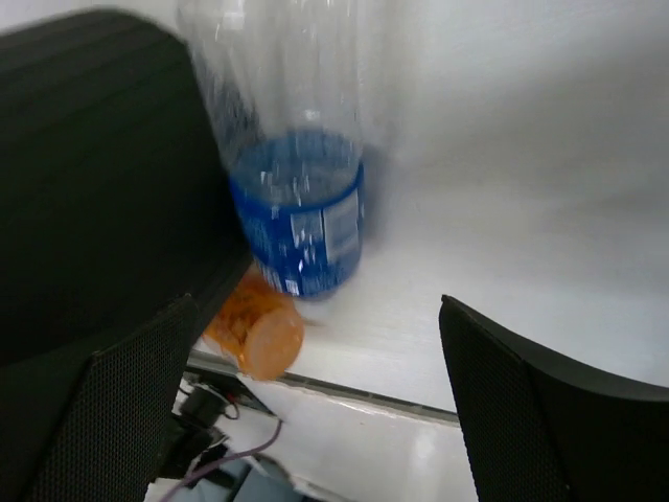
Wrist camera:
camera-to-pixel (624,215) distance	17 cm
distance between pixel (624,215) and pixel (446,356)	10 cm
camera depth of pixel (55,411)	8 cm
pixel (577,274) rearward offset from pixel (545,430)	13 cm
pixel (446,356) vs pixel (402,71) farther	pixel (402,71)
pixel (62,301) camera distance	15 cm
